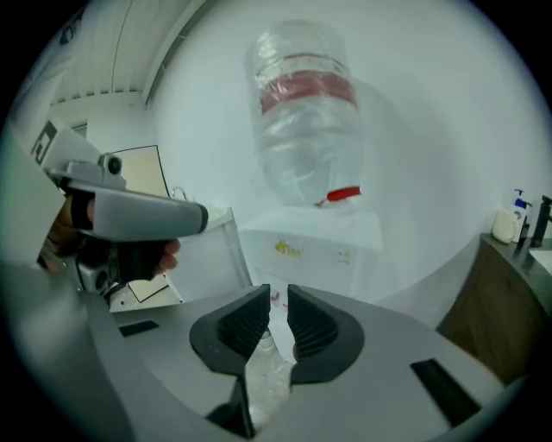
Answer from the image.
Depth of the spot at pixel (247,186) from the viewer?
611 mm
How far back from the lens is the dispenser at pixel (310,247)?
196 mm
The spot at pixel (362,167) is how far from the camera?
216 mm
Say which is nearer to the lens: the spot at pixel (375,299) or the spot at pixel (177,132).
the spot at pixel (375,299)
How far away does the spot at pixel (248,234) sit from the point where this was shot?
277 mm
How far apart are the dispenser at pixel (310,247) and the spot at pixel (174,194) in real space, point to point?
1563 mm
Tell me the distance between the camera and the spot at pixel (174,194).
1192 mm
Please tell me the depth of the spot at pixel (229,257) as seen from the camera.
777 mm
